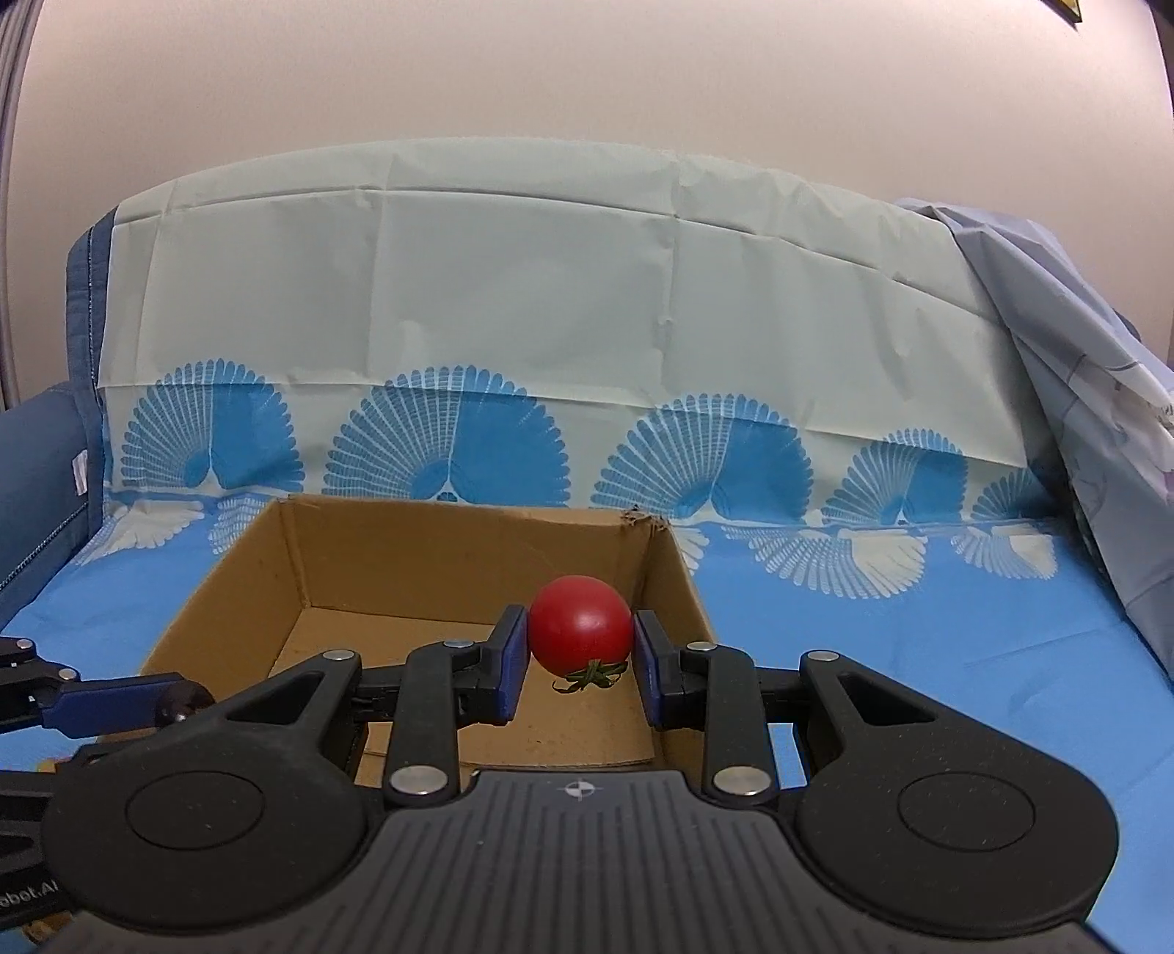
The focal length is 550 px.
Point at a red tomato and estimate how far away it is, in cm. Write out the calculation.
Pixel: (580, 624)
Opposite edges: (580, 576), (580, 688)
Size in pixels = 688 - 576 = 112 px
Real size ≈ 3.1 cm
Depth = focal length * real size / size in pixels = 550 * 3.1 / 112 = 15.2 cm
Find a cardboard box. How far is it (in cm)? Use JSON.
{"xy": [373, 577], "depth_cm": 39.1}
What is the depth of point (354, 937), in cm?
3.1
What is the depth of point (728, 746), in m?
0.063
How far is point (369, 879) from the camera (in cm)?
3.8
